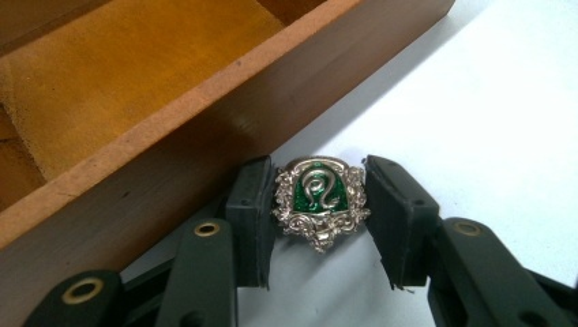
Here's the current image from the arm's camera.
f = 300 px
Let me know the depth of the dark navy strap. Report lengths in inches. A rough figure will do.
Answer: I don't see any dark navy strap in this image.
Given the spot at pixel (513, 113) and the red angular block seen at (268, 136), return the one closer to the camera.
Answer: No red angular block in view, so I can't say.
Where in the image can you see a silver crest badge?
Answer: (321, 202)
